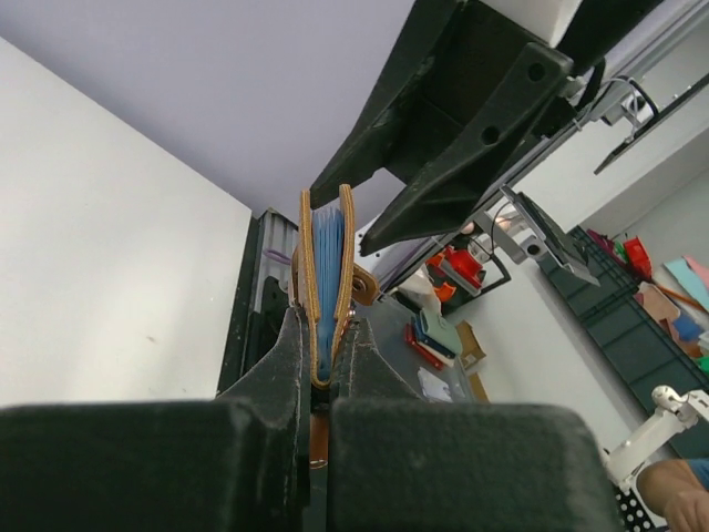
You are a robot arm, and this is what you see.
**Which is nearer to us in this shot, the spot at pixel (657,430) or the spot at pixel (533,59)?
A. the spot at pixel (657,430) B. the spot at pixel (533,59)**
B.

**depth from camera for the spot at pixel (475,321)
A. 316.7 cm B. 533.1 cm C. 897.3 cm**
A.

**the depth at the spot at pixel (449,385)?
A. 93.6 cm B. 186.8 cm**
A.

